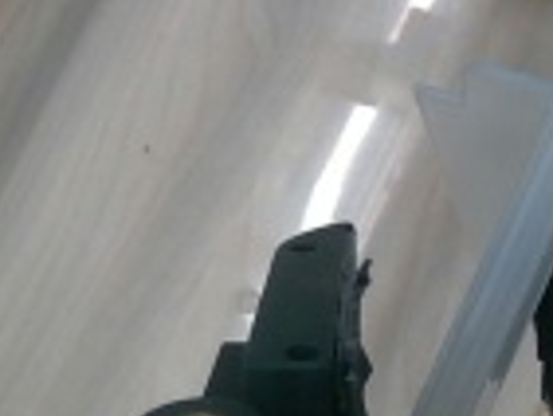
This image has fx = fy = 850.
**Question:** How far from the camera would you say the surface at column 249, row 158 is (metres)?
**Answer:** 0.214m

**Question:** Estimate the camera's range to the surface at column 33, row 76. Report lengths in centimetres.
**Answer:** 24.5cm

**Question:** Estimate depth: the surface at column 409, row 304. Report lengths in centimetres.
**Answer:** 18.6cm

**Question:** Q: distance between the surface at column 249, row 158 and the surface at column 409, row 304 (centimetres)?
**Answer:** 5.6cm

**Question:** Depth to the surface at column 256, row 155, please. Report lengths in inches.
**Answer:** 8.4in

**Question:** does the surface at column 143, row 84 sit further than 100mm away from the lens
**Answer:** Yes

